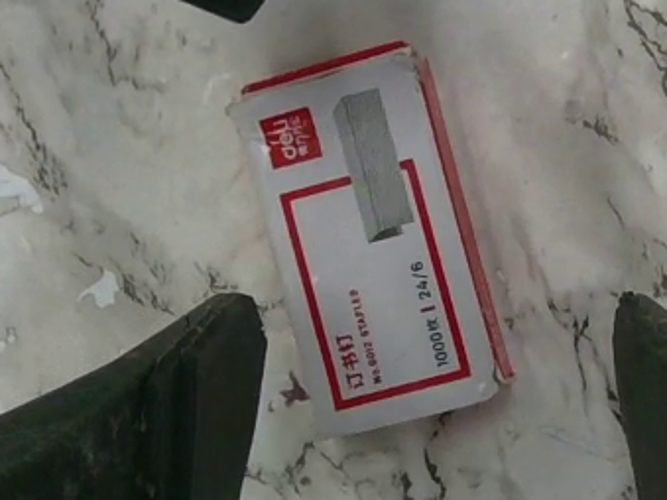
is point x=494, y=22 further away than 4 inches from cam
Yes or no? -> Yes
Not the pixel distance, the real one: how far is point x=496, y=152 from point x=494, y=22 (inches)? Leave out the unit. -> 1
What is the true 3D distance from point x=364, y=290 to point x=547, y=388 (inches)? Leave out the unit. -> 2
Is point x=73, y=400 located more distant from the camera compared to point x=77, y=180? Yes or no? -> No
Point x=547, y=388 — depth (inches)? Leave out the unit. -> 7
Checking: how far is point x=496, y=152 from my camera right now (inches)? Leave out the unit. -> 7
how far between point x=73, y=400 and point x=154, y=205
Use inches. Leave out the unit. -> 4
